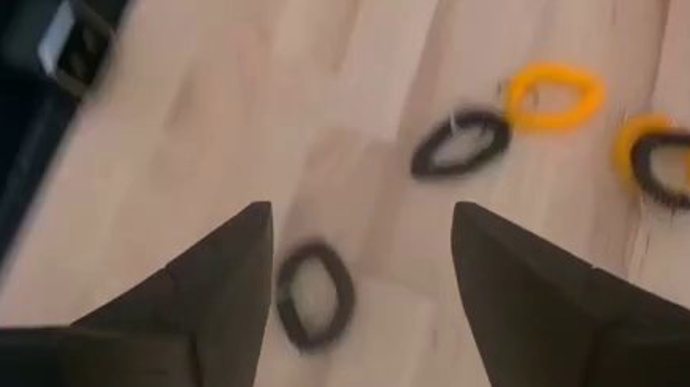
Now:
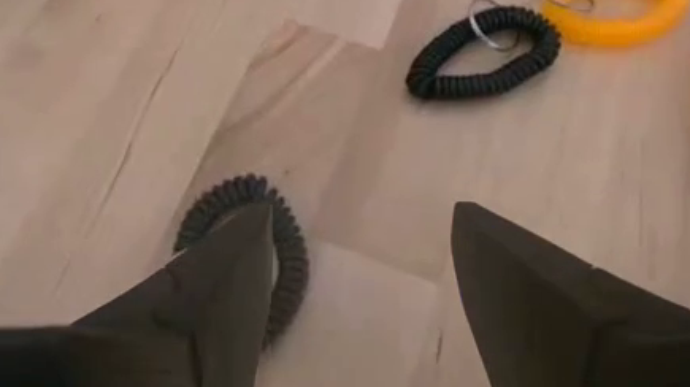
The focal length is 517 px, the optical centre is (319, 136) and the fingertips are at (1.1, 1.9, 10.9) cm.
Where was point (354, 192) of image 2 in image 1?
[381, 243]
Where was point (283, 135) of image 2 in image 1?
[333, 206]
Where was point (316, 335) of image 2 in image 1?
[357, 343]
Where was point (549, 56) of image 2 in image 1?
[506, 141]
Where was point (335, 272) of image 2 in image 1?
[371, 296]
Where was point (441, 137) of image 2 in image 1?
[436, 201]
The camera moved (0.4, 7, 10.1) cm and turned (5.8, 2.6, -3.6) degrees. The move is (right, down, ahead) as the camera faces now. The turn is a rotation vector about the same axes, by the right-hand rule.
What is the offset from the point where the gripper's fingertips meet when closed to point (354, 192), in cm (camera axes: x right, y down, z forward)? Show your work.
In image 1: (381, 243)
Lens distortion: small
Without the rotation = (381, 243) rotated by (-5.8, -2.6, 3.6) degrees = (350, 301)
Disparity in y = 301 - 192 = 109 px
Pixels from centre = 301 - 136 = 165 px
Depth = (focal length × move down - pixels from centre × move ahead) / disparity = (517 × 7 - 165 × 10.1) / 109 = (3619 - 1666.5) / 109 = 1952.5 / 109 = 17.9 cm
Right of the camera = (x - centre x) × depth / focal length = (354 - 319) × 17.9 / 517 = 1.2 cm
Down from the camera = (y - centre y) × depth / focal length = (192 - 136) × 17.9 / 517 = 1.9 cm
Offset = (right, down, depth) - fingertips = (1.2, 1.9, 17.9) - (1.1, 1.9, 10.9) = (0.1, 0.0, 7.0) cm
Would closing now pinch that exact spot? no
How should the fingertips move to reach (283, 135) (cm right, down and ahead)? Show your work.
In image 1: (333, 206)
Lens distortion: small
Without the rotation = (333, 206) rotated by (-5.8, -2.6, 3.6) degrees = (303, 260)
Disparity in y = 260 - 135 = 125 px
Pixels from centre = 260 - 136 = 124 px
Depth = (focal length × move down - pixels from centre × move ahead) / disparity = (517 × 7 - 124 × 10.1) / 125 = (3619 - 1252.4) / 125 = 2366.6 / 125 = 18.9 cm
Right of the camera = (x - centre x) × depth / focal length = (283 - 319) × 18.9 / 517 = -1.3 cm
Down from the camera = (y - centre y) × depth / focal length = (135 - 136) × 18.9 / 517 = 0.0 cm
Offset = (right, down, depth) - fingertips = (-1.3, 0.0, 18.9) - (1.1, 1.9, 10.9) = (-2.4, -1.9, 8.0) cm
Would closing now pinch that exact spot? no
